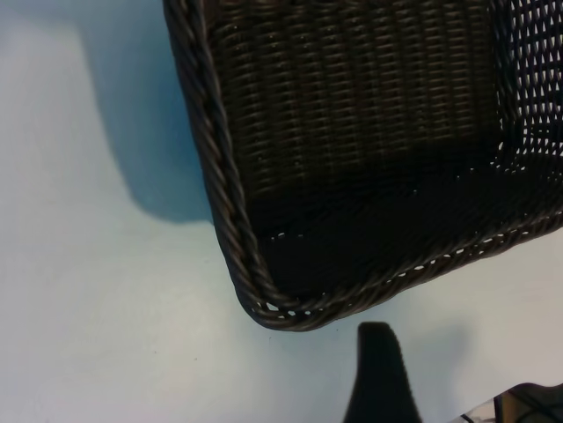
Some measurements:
Query: What is the distance between the camera and the surface at (41, 288), in metres? Roughly is fine.
Result: 0.18m.
Query: Of the surface at (80, 242) and the surface at (452, 149), which lies nearer to the camera?
Result: The surface at (80, 242).
Query: Quick one: depth of the surface at (4, 352), in metres? Roughly is fine.
Result: 0.18m.
Query: Find the depth of the surface at (126, 315). Measure in metres. Roughly is fine.
Result: 0.20m.
Query: From where this photo was taken, how far away is the surface at (365, 122), in metres? Roughly is fine.
Result: 0.23m.
